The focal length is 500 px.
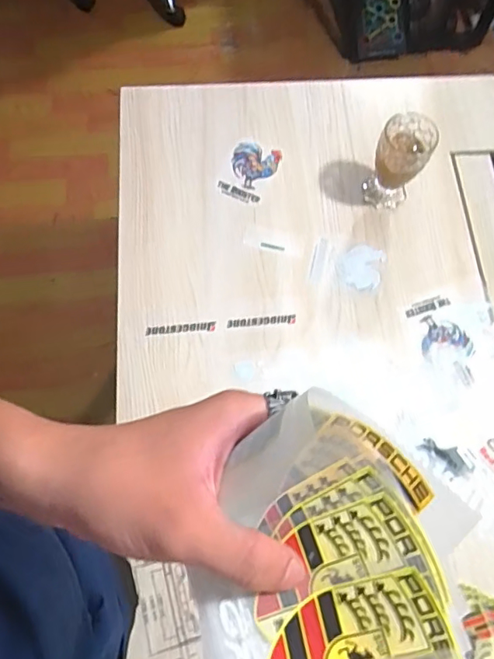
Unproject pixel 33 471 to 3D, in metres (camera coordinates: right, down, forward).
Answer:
(-0.089, 0.059, 0.210)

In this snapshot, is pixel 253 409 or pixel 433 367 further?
pixel 433 367

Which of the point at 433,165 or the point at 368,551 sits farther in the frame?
the point at 433,165

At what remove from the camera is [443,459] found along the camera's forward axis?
0.653m

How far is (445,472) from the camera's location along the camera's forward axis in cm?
64.8

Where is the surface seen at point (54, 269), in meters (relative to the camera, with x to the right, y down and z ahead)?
(-0.586, -0.183, 1.531)

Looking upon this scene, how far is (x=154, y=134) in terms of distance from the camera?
0.771 meters

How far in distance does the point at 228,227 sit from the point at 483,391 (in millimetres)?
425

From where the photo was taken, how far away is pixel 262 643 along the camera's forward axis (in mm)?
208

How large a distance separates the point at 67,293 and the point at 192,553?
1.425m

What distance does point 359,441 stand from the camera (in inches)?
8.72

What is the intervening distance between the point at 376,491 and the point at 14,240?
5.133 feet

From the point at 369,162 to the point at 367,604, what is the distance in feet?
2.330

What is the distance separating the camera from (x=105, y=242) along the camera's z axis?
4.978 feet

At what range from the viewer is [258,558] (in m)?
0.195

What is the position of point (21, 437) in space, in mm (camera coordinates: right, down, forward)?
(-100, 48, 222)

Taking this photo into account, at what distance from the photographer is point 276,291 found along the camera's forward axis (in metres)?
0.705

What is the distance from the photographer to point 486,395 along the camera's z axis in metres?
0.679

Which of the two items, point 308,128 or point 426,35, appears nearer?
point 308,128

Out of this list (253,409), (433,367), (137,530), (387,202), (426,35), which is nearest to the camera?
(137,530)

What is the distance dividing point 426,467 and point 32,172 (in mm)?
1657

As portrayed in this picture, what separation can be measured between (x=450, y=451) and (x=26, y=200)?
1.419 meters

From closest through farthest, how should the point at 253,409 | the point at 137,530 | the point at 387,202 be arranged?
the point at 137,530, the point at 253,409, the point at 387,202
